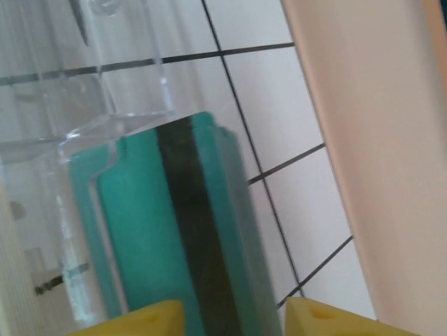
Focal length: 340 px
The forward offset of the thin teal plastic card at pixel (138, 264) from the gripper's fingertips along the gripper's pointing direction is 1 cm.
Lining up the fingers on the thin teal plastic card at pixel (138, 264) means moving them 3 cm to the left and 1 cm up.
